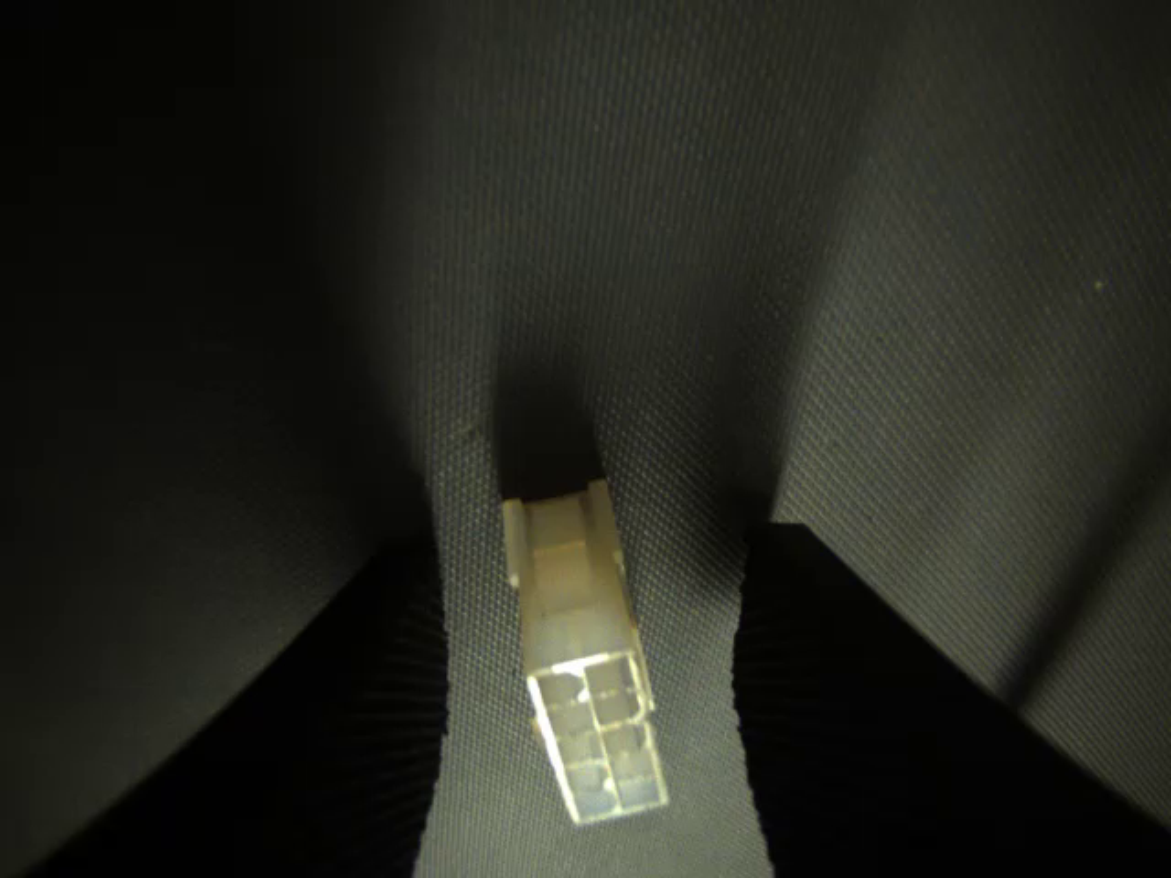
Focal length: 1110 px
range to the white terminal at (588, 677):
12 cm
